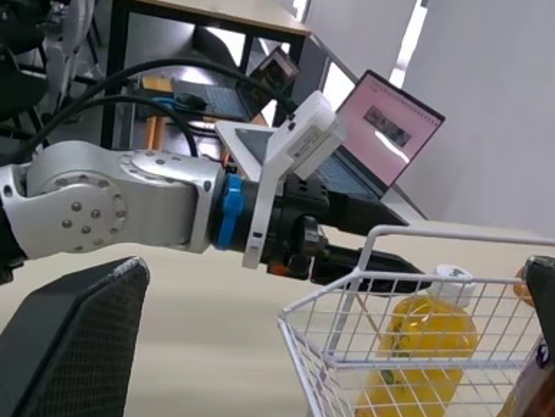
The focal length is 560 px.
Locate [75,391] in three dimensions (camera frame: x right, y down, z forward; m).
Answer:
(-0.025, 0.023, 0.070)

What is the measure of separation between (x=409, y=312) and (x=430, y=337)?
0.021 meters

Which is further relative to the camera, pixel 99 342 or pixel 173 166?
pixel 173 166

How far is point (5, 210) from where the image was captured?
314 millimetres

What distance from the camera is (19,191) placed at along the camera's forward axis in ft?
1.045

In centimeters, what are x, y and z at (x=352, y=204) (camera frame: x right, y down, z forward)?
(5.3, -0.2, 39.0)

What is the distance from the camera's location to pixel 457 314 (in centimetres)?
37.0

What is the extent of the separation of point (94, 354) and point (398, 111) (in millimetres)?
1152

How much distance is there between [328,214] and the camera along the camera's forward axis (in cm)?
38.4

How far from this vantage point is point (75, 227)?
0.317 meters

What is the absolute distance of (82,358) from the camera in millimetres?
72

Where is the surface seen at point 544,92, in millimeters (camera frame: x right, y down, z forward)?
(474, -205, 985)

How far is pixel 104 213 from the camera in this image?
31.7cm

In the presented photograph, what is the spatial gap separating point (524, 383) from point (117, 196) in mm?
227

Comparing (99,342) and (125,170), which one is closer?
(99,342)

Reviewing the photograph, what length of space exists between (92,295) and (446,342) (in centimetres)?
33.3

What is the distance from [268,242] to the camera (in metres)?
0.342

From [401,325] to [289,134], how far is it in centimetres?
15.3

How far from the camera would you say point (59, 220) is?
31.5 cm

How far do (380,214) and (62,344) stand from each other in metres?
0.340
